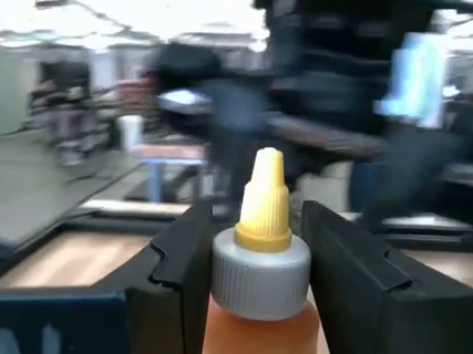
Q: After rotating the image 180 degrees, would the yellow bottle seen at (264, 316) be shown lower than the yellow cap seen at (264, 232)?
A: no
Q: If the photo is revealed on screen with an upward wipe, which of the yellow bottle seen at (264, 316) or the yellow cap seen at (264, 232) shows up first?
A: the yellow bottle
